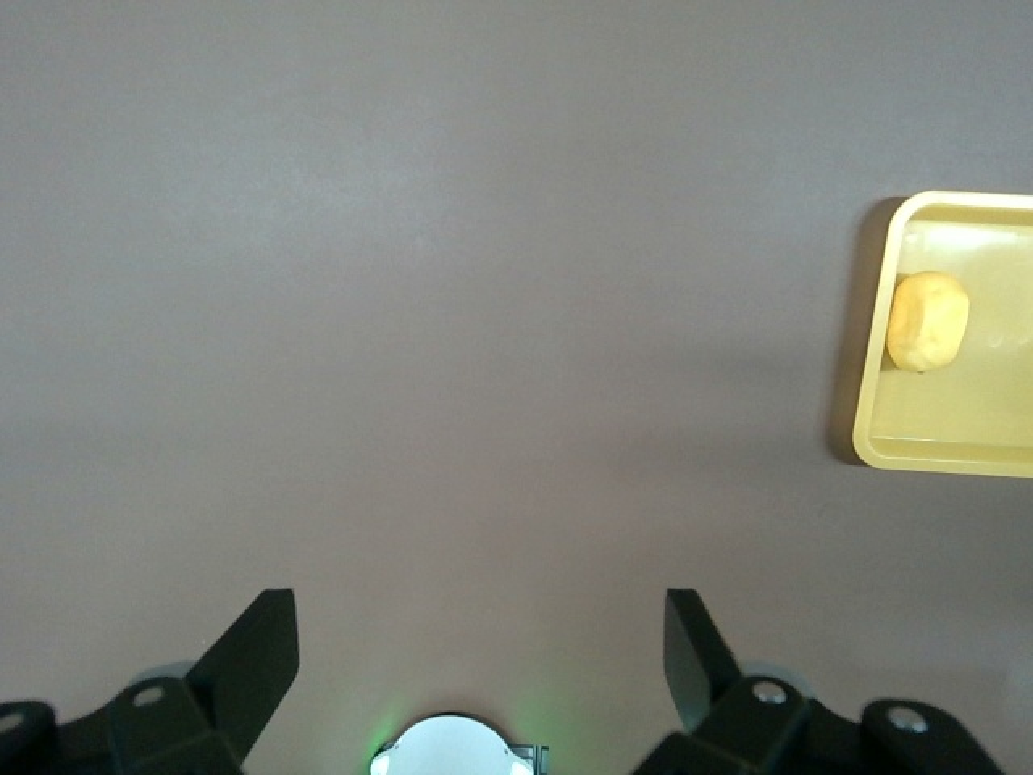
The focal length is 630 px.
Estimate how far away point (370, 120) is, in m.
0.590
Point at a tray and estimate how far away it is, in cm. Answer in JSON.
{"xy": [953, 444], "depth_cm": 62.9}
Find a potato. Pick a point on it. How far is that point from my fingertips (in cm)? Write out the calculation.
Where the fingertips would meet: at (482, 631), depth ~ 16.4 cm
Potato: at (928, 320), depth ~ 56.4 cm
Ahead = object depth - fingertip depth = 56.4 - 16.4 = 40.0 cm
Right of the fingertips ~ 38.1 cm
Down from the fingertips ~ -12.9 cm
Distance = sqrt(ahead**2 + right**2 + down**2) = sqrt(40.0**2 + 38.1**2 + (-12.9)**2) = 56.7 cm
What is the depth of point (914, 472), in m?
0.634
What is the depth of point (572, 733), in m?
0.711
